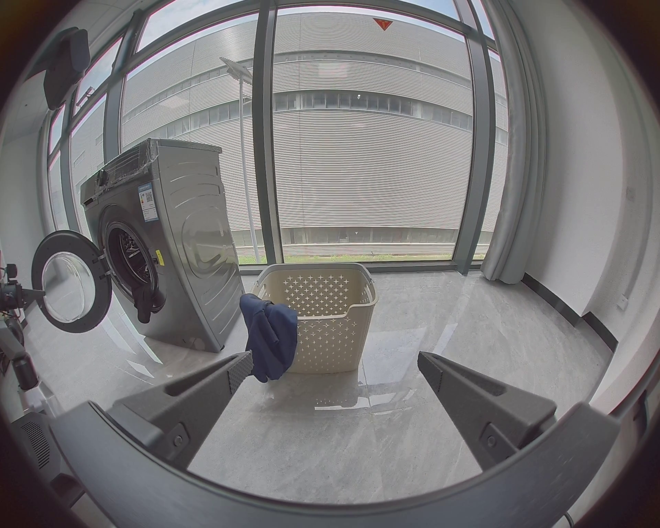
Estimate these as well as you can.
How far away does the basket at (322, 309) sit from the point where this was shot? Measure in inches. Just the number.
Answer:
30.1
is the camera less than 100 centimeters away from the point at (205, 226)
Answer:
Yes
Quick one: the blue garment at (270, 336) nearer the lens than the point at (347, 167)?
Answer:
Yes
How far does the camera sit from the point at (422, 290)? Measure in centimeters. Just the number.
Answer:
109.9
